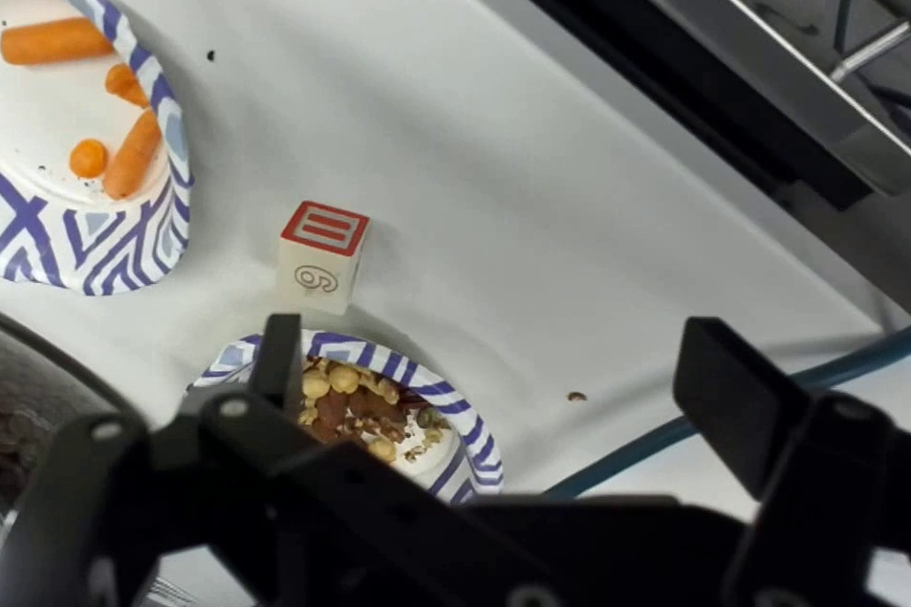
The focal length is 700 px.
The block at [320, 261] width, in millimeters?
Something like 32mm.
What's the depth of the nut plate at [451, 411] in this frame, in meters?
About 0.286m.
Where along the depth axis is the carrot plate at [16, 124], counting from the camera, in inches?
Somewhere near 12.0in.
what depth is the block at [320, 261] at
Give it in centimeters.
The camera is 26.8cm from the block at [320, 261].
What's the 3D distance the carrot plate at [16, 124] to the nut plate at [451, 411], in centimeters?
It's about 22.3cm.
